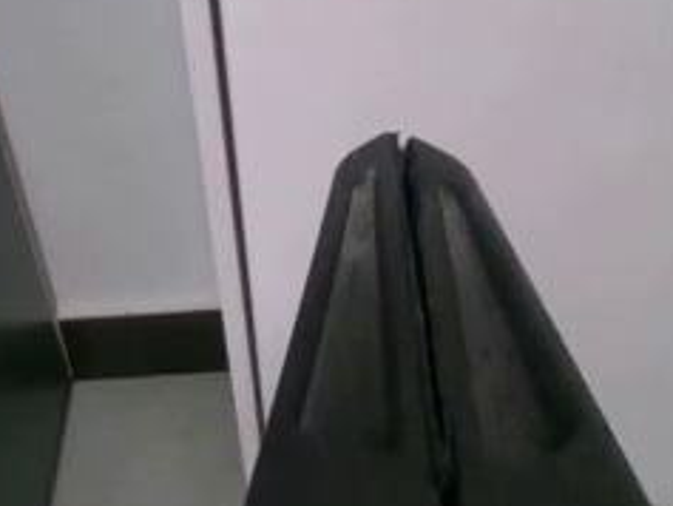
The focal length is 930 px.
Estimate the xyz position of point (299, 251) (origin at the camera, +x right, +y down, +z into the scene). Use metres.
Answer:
(-0.015, -0.001, 0.356)

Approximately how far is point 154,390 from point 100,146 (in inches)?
8.90

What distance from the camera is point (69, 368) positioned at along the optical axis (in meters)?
0.75

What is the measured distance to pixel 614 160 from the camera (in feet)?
1.12

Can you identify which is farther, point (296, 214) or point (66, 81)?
point (66, 81)

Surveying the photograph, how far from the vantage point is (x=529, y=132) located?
1.084 feet

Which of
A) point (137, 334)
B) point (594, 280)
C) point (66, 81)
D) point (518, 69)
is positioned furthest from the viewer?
point (137, 334)

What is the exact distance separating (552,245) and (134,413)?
1.534ft

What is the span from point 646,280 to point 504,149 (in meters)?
0.10

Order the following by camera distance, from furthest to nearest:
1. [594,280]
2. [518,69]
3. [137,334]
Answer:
[137,334] > [594,280] > [518,69]

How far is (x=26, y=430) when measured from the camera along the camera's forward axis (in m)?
0.65

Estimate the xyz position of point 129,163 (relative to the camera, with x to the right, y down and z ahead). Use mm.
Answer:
(-143, -62, 640)

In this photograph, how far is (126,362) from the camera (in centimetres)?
76.1

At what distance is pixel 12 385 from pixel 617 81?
448mm

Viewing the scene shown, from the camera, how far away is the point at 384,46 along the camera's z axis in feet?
0.98

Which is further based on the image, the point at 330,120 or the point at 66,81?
the point at 66,81

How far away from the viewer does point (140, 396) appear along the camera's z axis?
0.76m

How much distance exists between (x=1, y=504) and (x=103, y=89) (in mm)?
267

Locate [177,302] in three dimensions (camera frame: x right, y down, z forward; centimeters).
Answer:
(-12.5, 3.8, 73.2)

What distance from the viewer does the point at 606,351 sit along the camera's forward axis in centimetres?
41.7

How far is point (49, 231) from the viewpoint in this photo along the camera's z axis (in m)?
0.67

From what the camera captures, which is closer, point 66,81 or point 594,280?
point 594,280

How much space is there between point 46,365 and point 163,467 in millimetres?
117
